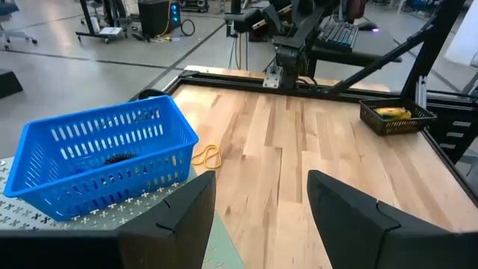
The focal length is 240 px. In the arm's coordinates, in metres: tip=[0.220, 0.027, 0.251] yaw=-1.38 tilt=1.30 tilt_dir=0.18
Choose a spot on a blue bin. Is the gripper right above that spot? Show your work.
Blue bin: at (101, 127)
Where the gripper would land: below the image
Offset right in the image ≈ -0.173 m
Offset up in the image ≈ 0.160 m
Image right, in the arm's axes = (cos(yaw), sin(yaw)) = (cos(-1.38), sin(-1.38)) = (0.190, -0.982)
Image up, in the arm's axes = (-sin(yaw), cos(yaw)) = (0.982, 0.190)
Move = offset right × image right + offset up × image up = -0.173 × (0.190, -0.982) + 0.160 × (0.982, 0.190) = (0.124, 0.200) m
New position = tip + move = (0.220, 0.027) + (0.124, 0.200) = (0.344, 0.227) m
Length of the move = √(0.124² + 0.200²) = 0.235 m
Lined up (within 0.02 m)? 0.235 ≥ 0.02, so no
